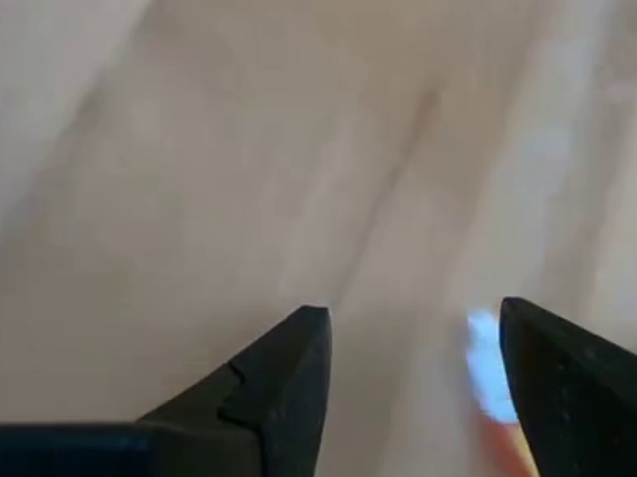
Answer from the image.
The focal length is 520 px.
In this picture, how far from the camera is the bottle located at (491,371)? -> Around 137 mm.
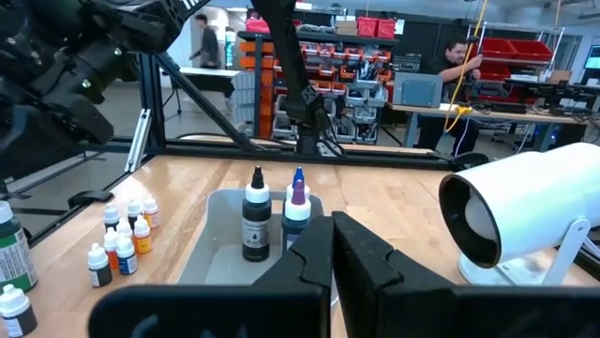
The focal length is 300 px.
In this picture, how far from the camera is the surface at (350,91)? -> Around 2204 mm.
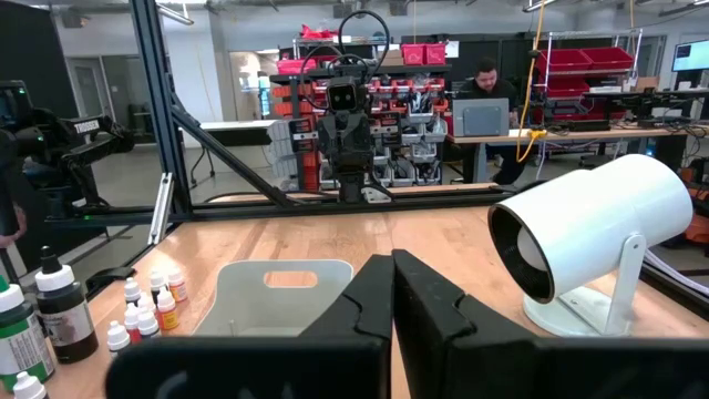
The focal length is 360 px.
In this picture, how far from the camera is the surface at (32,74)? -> Around 2158 mm.
